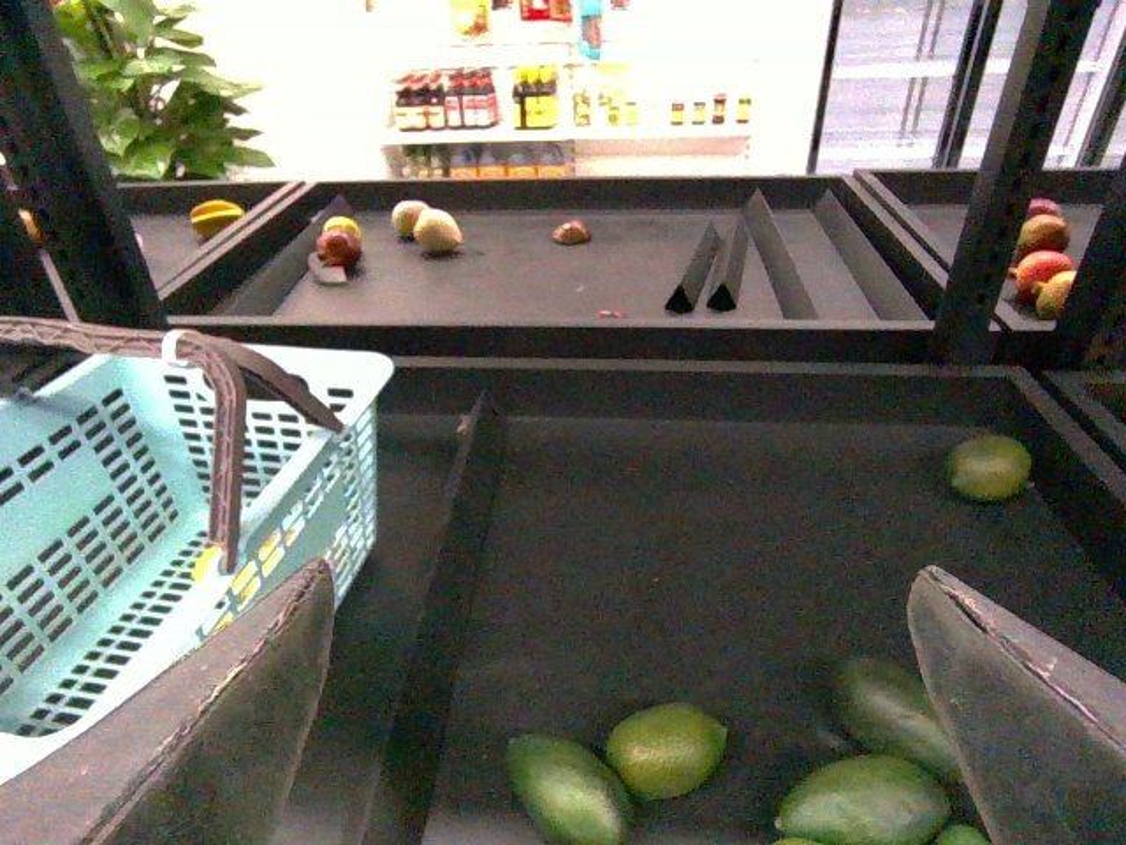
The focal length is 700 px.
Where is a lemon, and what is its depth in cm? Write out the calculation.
Location: (665, 749)
Endpoints: (623, 782), (710, 716)
Size in the image = sqrt((710 - 623)**2 + (782 - 716)**2) = 109 px
Actual size ~ 7.3 cm
Depth = focal length * actual size / size in the image = 700 * 7.3 / 109 = 46.9 cm
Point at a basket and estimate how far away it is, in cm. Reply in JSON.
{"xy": [166, 497], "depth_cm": 69.8}
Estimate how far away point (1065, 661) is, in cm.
7.7
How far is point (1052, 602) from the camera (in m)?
0.61
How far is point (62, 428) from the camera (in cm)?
58.9
